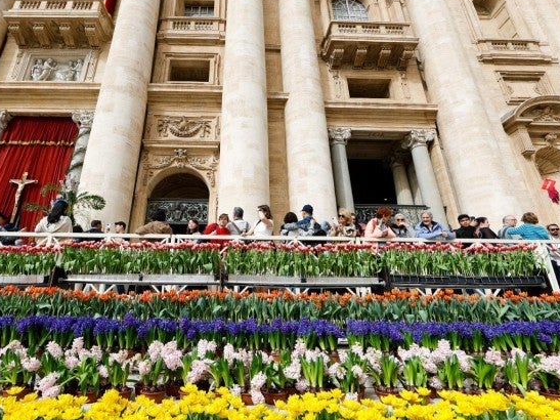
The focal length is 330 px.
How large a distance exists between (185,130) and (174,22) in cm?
589

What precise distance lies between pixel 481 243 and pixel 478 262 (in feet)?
3.51

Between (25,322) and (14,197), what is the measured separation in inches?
416

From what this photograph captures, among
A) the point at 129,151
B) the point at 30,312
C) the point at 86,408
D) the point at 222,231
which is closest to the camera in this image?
the point at 86,408

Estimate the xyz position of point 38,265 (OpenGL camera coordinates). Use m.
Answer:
(-3.85, -0.89, -4.88)

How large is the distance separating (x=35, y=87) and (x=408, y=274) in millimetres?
14204

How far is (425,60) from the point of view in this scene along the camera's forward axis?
14768 mm

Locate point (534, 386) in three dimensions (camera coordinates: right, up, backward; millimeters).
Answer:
(2035, -1429, -2982)

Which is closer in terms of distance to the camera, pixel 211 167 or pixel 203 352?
pixel 203 352

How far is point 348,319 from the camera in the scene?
3.50 metres

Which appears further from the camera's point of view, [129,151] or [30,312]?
[129,151]

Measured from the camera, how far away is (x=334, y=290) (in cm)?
632

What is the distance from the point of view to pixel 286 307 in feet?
12.0

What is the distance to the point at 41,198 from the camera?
10660 mm

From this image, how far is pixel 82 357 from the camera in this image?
249 cm

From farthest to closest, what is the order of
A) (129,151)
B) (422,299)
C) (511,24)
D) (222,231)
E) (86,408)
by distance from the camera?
(511,24), (129,151), (222,231), (422,299), (86,408)

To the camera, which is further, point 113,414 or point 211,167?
point 211,167

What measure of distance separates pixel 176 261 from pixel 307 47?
454 inches

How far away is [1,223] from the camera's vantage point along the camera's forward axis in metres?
6.32

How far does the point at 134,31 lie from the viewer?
12090 millimetres

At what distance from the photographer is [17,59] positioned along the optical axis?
12507mm

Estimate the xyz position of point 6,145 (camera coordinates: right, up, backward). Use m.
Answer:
(-10.20, 2.39, -11.26)

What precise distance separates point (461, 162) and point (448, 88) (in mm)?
3144
